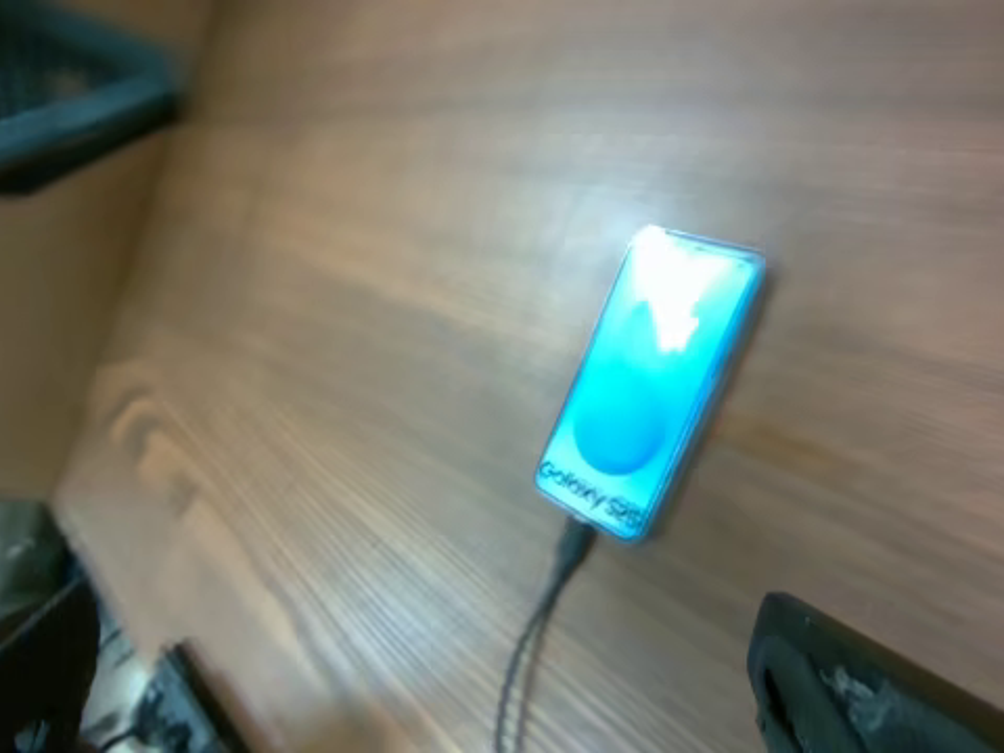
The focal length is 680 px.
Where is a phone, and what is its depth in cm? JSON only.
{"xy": [678, 310], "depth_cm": 32.9}
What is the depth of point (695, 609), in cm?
30.3
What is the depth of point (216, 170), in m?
0.721
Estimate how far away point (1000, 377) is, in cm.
24.5
